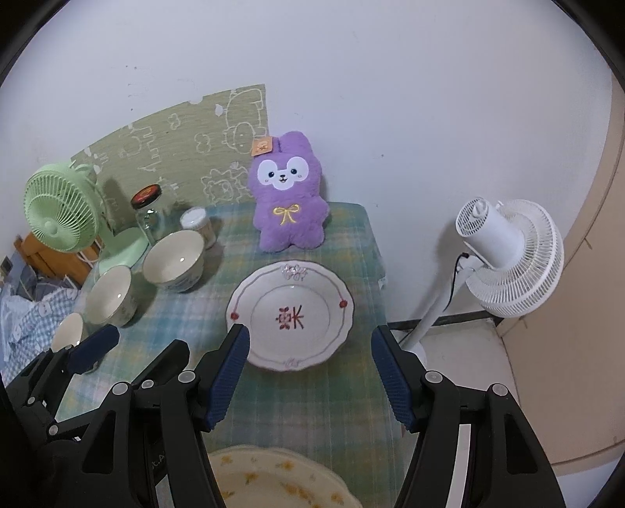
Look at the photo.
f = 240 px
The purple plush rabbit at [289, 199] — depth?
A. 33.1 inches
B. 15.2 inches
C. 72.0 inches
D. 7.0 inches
B. 15.2 inches
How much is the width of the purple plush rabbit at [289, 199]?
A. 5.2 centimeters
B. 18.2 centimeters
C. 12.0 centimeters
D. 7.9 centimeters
C. 12.0 centimeters
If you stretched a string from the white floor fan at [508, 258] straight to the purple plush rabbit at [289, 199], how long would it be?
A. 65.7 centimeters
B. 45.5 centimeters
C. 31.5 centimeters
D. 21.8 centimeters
B. 45.5 centimeters
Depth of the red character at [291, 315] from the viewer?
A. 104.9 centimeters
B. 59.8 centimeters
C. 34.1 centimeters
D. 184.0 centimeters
C. 34.1 centimeters
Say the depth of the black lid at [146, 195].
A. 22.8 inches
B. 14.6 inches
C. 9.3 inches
B. 14.6 inches
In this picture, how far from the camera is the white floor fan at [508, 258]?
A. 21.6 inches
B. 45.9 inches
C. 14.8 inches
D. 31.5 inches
C. 14.8 inches
